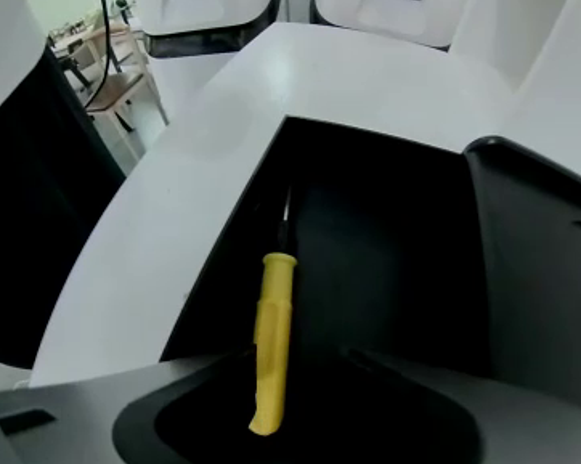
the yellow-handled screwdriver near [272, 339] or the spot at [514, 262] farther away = The yellow-handled screwdriver near [272, 339]
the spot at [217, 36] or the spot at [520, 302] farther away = The spot at [217, 36]
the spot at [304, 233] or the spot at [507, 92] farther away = The spot at [507, 92]
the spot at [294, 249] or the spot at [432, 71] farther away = The spot at [432, 71]
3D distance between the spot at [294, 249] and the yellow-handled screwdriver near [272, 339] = 6cm
